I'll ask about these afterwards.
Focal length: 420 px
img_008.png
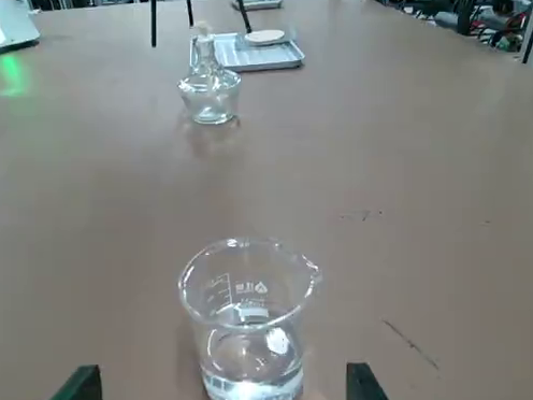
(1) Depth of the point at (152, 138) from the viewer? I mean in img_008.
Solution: From the lens, the point at (152, 138) is about 49.3 cm away.
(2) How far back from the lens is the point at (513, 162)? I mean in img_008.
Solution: The depth of the point at (513, 162) is 41.4 cm.
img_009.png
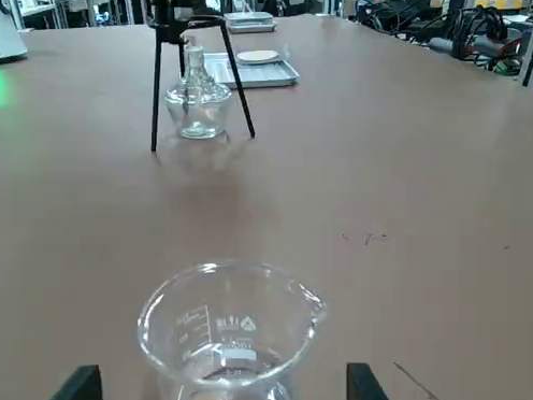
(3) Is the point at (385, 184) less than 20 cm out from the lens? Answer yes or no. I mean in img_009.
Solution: no
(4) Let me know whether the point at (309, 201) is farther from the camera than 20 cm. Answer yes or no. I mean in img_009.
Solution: yes
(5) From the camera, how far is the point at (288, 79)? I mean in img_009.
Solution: From where the picture was taken, the point at (288, 79) is about 68.7 cm away.
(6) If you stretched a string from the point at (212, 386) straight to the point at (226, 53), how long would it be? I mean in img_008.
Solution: The direct distance between the point at (212, 386) and the point at (226, 53) works out to 70.8 cm.
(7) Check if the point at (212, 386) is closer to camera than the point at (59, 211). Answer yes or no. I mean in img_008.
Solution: yes
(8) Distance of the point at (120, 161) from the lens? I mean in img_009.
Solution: The photo places the point at (120, 161) at a depth of 43.3 cm.
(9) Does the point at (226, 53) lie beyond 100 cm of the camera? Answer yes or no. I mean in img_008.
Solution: no
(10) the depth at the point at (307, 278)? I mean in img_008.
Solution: The range from the camera to the point at (307, 278) is 19.7 cm.
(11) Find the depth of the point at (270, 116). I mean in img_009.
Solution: The distance from the camera to the point at (270, 116) comes out to 55.9 cm.
